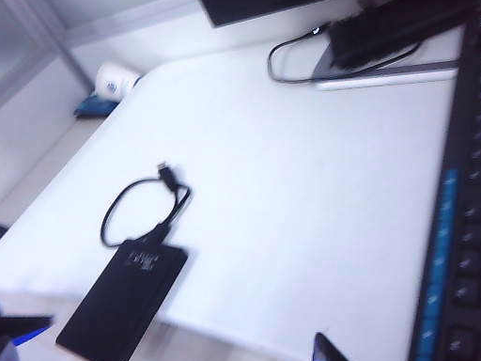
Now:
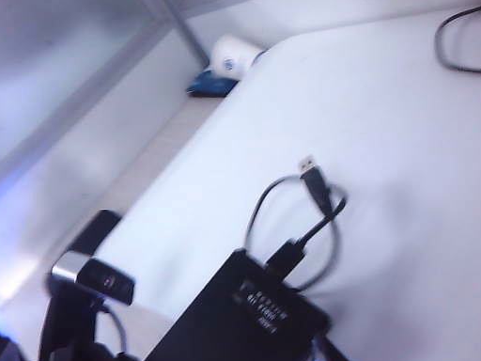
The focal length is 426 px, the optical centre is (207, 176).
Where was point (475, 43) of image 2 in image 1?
[294, 63]
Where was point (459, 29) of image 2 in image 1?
[285, 54]
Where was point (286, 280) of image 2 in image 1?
[160, 244]
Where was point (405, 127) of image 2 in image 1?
[247, 124]
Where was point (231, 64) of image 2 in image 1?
[114, 88]
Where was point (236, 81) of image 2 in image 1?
[117, 103]
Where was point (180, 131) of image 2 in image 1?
[69, 149]
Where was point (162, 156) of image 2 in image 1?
[52, 173]
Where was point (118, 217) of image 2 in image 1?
[9, 229]
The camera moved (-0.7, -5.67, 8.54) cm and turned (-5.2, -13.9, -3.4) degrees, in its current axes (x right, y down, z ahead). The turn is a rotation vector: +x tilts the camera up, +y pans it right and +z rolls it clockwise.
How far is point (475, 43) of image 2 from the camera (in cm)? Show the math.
Same point in image 1: (294, 63)
Lens distortion: small
Without the rotation = (294, 63) rotated by (5.2, 13.9, 3.4) degrees = (423, 18)
Parallax in x = 423 − 475 = -52 px
Pixels from centre = 423 − 207 = 216 px
Depth = (focal length × move right − pixels from centre × move ahead) / parallax = (426 × (-0.7) − 216 × 8.54) / (-52) = (-298.2 − 1844.64) / (-52) = -2142.84 / (-52) = 41.2 cm
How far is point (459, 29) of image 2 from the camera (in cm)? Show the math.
Same point in image 1: (285, 54)
Lens distortion: small
Without the rotation = (285, 54) rotated by (5.2, 13.9, 3.4) degrees = (413, 7)
Parallax in x = 413 − 459 = -46 px
Pixels from centre = 413 − 207 = 206 px
Depth = (focal length × move right − pixels from centre × move ahead) / parallax = (426 × (-0.7) − 206 × 8.54) / (-46) = (-298.2 − 1759.24) / (-46) = -2057.44 / (-46) = 44.7 cm
